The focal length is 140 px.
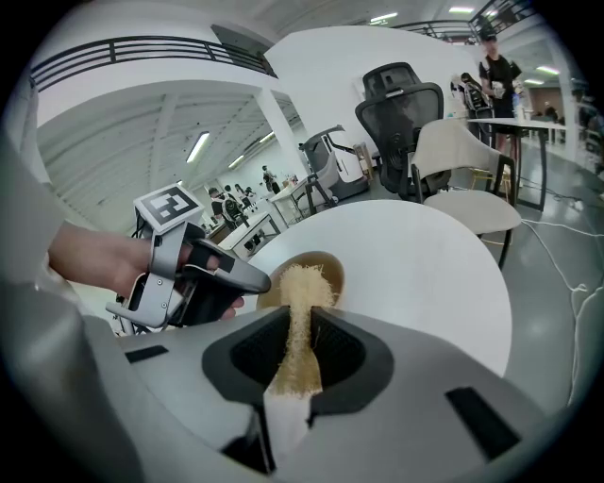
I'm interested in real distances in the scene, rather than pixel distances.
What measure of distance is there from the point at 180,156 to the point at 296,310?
14.896 feet

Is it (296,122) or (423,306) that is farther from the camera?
(296,122)

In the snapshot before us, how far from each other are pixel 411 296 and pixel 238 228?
1.879 meters

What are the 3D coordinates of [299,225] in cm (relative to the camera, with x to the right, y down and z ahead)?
(-1.2, -4.0, 43.0)

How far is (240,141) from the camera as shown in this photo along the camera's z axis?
4.088 meters

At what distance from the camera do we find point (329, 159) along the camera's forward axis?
1222 mm

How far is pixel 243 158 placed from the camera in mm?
4482

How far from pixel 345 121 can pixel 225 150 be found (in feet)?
12.910

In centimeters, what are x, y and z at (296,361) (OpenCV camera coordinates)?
(-0.6, 10.0, 9.4)

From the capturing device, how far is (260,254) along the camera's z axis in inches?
15.82

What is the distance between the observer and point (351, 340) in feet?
0.209

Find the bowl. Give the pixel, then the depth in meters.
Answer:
(326, 264), 0.173 meters

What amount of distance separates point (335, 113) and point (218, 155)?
13.003 feet

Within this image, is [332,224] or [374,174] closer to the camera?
[332,224]

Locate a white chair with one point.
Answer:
(472, 211)

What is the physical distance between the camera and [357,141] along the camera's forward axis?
2490mm

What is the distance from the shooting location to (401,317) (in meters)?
0.127

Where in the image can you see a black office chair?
[401, 100]

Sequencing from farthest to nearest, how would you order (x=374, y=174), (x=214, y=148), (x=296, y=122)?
(x=296, y=122)
(x=214, y=148)
(x=374, y=174)

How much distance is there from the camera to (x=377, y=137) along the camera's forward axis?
748 millimetres
